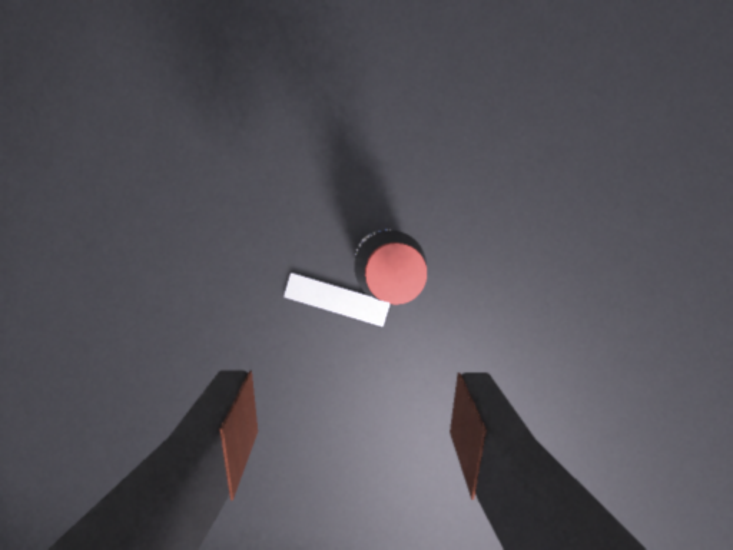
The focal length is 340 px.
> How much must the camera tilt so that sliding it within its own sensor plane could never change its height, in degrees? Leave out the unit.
7
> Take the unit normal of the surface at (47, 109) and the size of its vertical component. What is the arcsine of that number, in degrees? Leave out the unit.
90
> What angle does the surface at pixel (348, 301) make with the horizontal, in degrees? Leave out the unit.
0
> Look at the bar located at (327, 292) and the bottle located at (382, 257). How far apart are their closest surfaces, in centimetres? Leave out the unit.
1.3
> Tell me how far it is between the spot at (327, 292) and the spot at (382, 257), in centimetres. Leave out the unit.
12.3
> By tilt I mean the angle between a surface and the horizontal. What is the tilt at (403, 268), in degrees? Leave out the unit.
0
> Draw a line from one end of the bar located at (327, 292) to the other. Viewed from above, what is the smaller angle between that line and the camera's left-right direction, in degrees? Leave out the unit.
17
